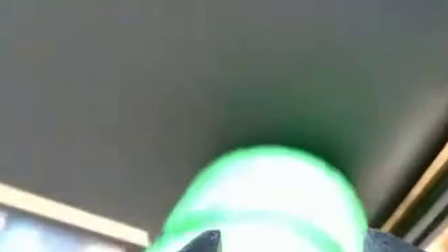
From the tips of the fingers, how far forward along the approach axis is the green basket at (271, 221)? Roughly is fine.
About 4 in.
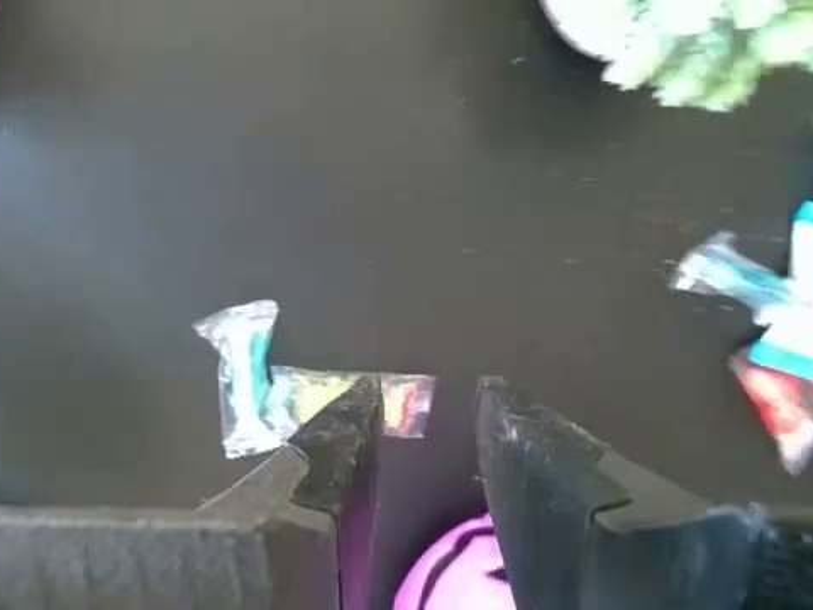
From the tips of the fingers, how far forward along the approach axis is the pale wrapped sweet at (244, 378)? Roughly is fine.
About 6 in.
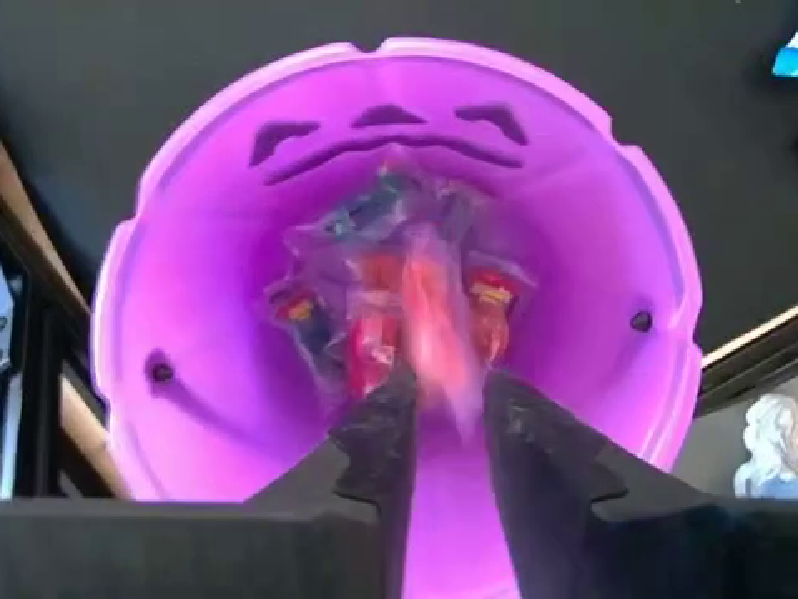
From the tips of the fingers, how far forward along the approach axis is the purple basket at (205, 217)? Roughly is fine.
About 3 in.
